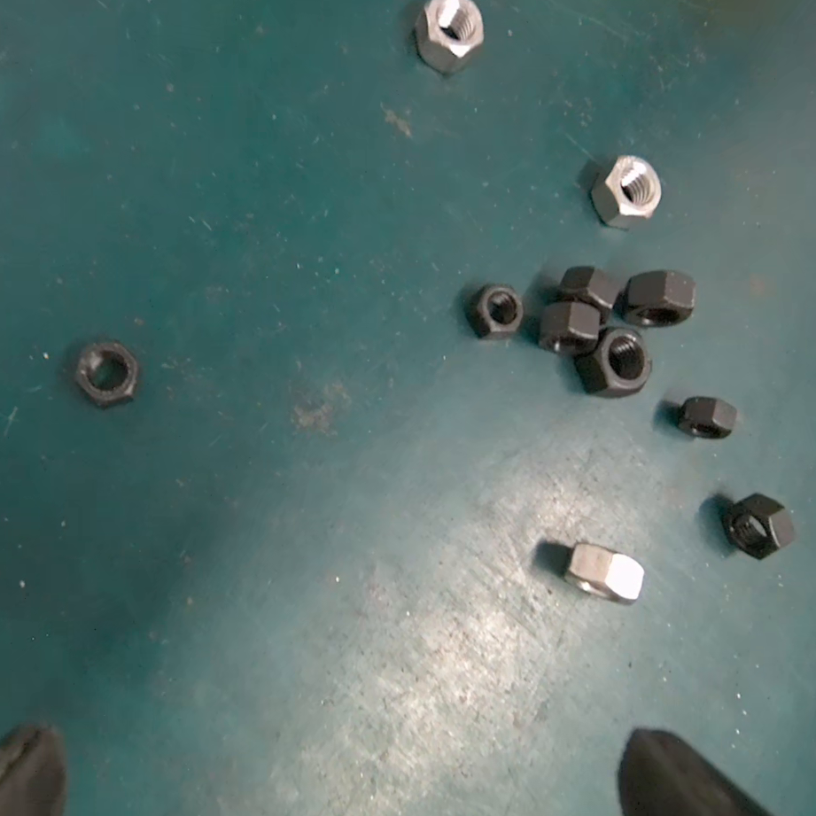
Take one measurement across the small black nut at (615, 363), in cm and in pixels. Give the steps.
Actual size ≈ 2.7 cm
Edge pixels: (581, 379), (645, 350)
Apparent size = √((645 - 581)² + (379 - 350)²) = 70 px
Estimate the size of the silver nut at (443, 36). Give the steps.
Actual size ≈ 2.9 cm
Edge pixels: (423, 60), (473, 3)
Apparent size = √((473 - 423)² + (60 - 3)²) = 76 px
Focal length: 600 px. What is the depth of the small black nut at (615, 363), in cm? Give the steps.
Distance from the camera = focal length · actual size / apparent size = 600 · 2.7 / 70 = 23.1 cm
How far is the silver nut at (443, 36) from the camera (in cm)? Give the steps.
Distance from the camera = focal length · actual size / apparent size = 600 · 2.9 / 76 = 22.9 cm
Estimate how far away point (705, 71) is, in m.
0.27
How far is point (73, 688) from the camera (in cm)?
17.4
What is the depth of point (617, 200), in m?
0.24
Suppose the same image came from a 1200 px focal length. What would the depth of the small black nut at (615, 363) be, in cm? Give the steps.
Distance from the camera = focal length · actual size / apparent size = 1200 · 2.7 / 70 = 46.3 cm
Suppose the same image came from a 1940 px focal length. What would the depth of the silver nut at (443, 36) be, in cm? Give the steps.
Distance from the camera = focal length · actual size / apparent size = 1940 · 2.9 / 76 = 74.0 cm
